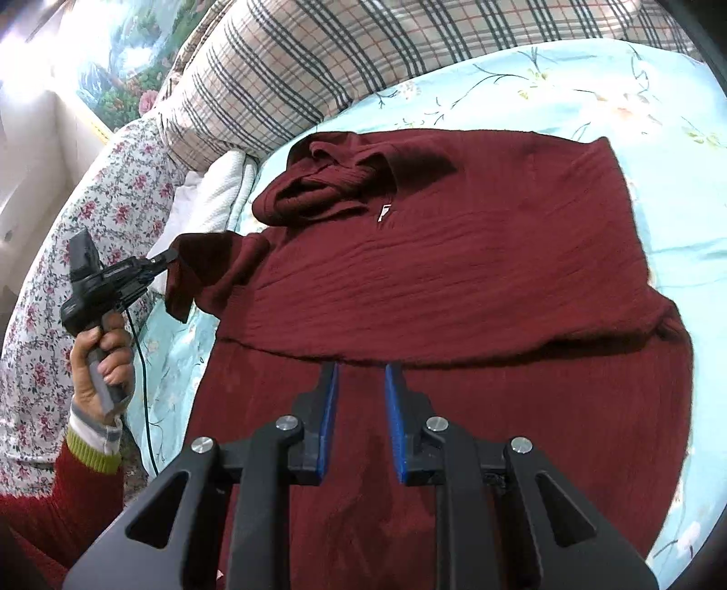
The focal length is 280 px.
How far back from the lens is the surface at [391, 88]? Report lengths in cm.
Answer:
Roughly 36 cm from the viewpoint.
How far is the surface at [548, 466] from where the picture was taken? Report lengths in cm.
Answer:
5 cm, roughly.
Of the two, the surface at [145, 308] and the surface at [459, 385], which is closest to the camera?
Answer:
The surface at [459, 385] is nearer the lens.
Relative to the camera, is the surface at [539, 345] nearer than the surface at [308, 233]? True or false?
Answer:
true
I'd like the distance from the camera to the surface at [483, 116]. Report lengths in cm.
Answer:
Close to 26 cm.
